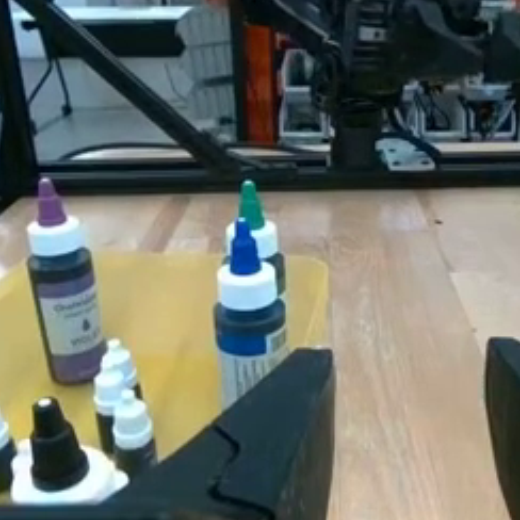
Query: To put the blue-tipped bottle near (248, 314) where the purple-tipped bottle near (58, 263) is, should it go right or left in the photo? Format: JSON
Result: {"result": "left"}
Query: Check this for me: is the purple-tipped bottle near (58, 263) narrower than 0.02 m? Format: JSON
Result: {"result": false}
